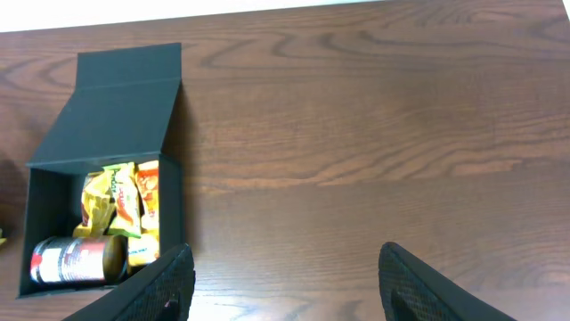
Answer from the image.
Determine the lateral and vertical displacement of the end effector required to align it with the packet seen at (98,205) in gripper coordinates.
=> 11.1 inches left / 6.8 inches down
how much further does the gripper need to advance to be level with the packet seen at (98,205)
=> approx. 11.5 inches
